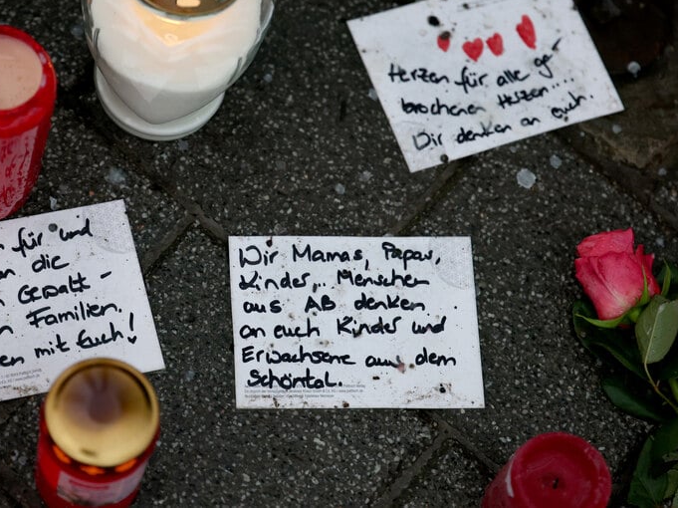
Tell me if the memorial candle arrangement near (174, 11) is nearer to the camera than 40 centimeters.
Nope.
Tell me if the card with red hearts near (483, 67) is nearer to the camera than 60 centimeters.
Nope.
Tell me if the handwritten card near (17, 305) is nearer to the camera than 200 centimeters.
Yep.
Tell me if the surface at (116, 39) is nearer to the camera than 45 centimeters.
Nope.
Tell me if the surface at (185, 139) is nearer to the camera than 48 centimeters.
Nope.
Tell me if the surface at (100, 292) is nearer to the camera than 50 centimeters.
Nope.
